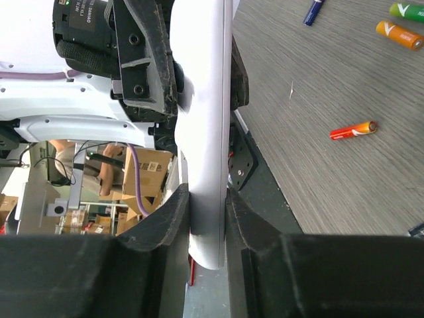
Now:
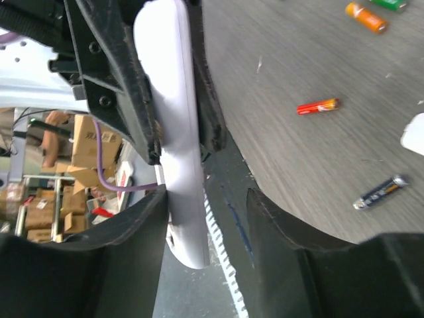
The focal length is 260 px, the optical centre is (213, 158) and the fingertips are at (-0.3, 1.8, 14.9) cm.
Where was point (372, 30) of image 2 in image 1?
[407, 46]
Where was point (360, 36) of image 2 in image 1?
[395, 53]
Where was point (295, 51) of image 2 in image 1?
[327, 74]
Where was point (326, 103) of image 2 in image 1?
[361, 126]
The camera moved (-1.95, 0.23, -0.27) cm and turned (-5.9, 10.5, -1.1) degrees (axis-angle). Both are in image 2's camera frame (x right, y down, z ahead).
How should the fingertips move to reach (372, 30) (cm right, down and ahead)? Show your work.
Match in image 1: (407, 46)
Lens distortion: small
Without the rotation = (407, 46) rotated by (5.9, -10.5, 1.1) degrees = (350, 31)
Disparity in x = 350 − 372 = -22 px
Pixels from centre = 350 − 213 = 137 px
Depth = (focal length × move right − pixels from centre × move ahead) / disparity = (260 × (-1.95) − 137 × (-0.27)) / (-22) = (-507 − (-36.99)) / (-22) = -470.01 / (-22) = 21.4 cm
Right of the camera ≈ 13.3 cm
Down from the camera ≈ -10.7 cm
From the fingertips = (right, down, depth) − fingertips = (13.3, -10.7, 21.4) − (-0.3, 1.8, 14.9) = (13.6, -12.5, 6.5) cm
Is that point where the fingertips would close? no
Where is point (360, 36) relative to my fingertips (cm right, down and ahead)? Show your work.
Match in image 1: (395, 53)
Lens distortion: small
Without the rotation = (395, 53) rotated by (5.9, -10.5, 1.1) degrees = (340, 36)
Disparity in x = 340 − 360 = -20 px
Pixels from centre = 340 − 213 = 127 px
Depth = (focal length × move right − pixels from centre × move ahead) / disparity = (260 × (-1.95) − 127 × (-0.27)) / (-20) = (-507 − (-34.29)) / (-20) = -472.71 / (-20) = 23.6 cm
Right of the camera ≈ 13.6 cm
Down from the camera ≈ -11.3 cm
From the fingertips = (right, down, depth) − fingertips = (13.6, -11.3, 23.6) − (-0.3, 1.8, 14.9) = (13.9, -13.1, 8.7) cm
Is that point where the fingertips would close? no
